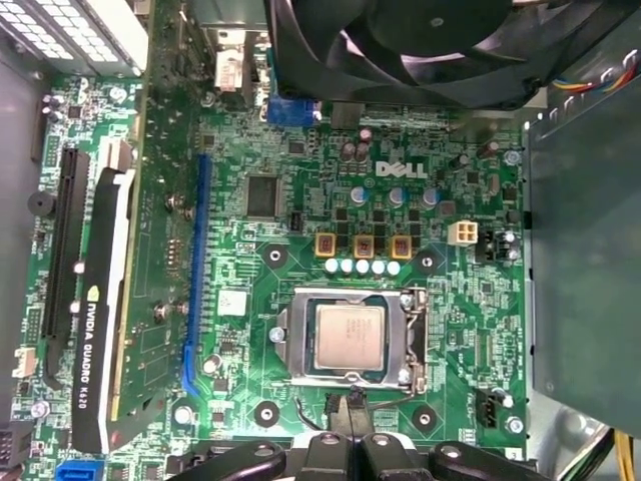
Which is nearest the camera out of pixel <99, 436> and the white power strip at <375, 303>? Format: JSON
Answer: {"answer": null}
Where in the image can you see the motherboard? Format: JSON
Answer: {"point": [300, 199]}
Tell me if the socket at <350, 336> is beyond 400 mm from the camera. Format: JSON
Answer: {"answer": false}
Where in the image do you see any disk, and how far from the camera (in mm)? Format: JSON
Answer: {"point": null, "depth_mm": null}
